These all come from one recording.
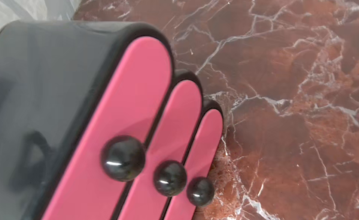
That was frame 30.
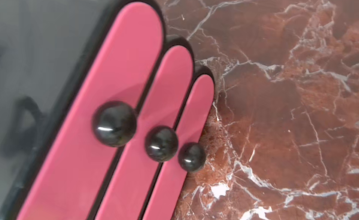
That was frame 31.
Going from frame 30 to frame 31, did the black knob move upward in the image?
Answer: Yes.
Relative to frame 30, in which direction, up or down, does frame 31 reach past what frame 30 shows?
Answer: Down.
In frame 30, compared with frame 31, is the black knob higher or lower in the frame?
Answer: Lower.
